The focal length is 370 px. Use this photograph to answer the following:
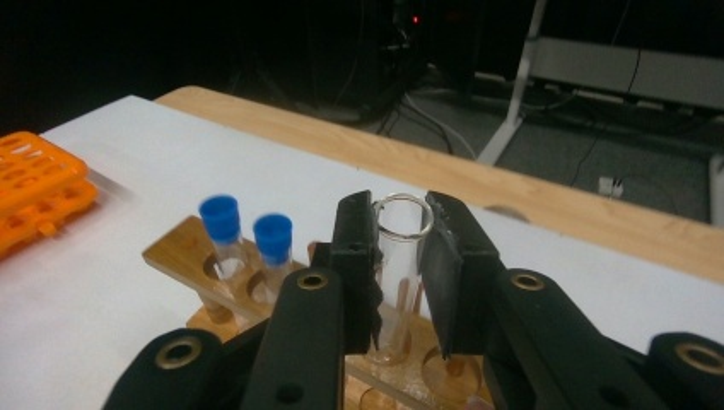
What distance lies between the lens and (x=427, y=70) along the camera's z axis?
216.2cm

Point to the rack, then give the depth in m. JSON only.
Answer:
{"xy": [183, 248], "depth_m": 0.197}

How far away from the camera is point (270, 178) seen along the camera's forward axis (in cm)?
38.7

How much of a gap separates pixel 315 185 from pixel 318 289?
312mm

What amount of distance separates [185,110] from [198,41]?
103.7 cm

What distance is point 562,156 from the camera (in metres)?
1.48

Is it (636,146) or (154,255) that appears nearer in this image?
(154,255)

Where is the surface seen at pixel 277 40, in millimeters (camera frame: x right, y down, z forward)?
(-339, -665, 1496)

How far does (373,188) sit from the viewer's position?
369mm

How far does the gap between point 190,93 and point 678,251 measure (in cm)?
65.9

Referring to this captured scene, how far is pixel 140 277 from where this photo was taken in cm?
29.2

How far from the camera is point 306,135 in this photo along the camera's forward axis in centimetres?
48.6

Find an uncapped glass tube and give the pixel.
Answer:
(402, 248)

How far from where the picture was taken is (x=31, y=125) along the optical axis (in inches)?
37.27

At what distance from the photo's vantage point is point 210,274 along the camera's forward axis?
18.7cm

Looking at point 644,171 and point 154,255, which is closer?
point 154,255

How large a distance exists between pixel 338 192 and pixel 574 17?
163.9cm

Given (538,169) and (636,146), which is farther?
(636,146)

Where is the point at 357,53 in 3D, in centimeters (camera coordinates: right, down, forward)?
(-1.5, -60.2, 147.9)
